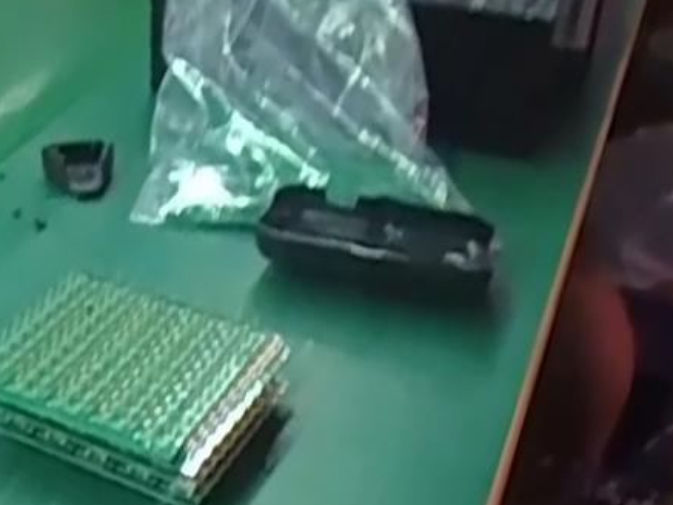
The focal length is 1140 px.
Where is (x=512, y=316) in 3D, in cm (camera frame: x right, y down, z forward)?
(7.9, 2.9, 51.6)

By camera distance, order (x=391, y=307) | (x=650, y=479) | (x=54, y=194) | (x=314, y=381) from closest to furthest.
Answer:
(x=314, y=381) < (x=391, y=307) < (x=54, y=194) < (x=650, y=479)

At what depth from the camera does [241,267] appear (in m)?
0.542

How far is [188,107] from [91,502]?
0.273 meters

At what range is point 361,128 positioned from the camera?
60.9cm

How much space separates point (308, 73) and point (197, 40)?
0.231 feet

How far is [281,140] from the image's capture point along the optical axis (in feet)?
1.984

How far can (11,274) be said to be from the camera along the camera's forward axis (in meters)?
0.514

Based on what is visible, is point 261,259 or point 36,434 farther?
point 261,259

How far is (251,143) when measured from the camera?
60.1 centimetres

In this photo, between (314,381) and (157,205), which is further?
(157,205)

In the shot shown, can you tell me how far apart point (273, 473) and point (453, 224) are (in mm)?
191

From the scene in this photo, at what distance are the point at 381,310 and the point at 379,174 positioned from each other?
0.291 feet

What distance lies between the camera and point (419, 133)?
23.16 inches

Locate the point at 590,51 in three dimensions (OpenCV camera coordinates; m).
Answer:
(0.177, -0.140, 0.805)

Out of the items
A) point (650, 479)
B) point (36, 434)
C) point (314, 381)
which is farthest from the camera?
point (650, 479)

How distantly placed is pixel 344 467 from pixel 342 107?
0.773 ft

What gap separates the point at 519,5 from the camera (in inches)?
28.41

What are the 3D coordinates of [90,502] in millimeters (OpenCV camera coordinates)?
(-91, 92, 415)

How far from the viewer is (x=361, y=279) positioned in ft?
1.793

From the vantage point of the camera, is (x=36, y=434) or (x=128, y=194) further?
(x=128, y=194)

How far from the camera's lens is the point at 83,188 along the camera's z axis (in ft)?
1.971

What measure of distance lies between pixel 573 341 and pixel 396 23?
22.27 inches
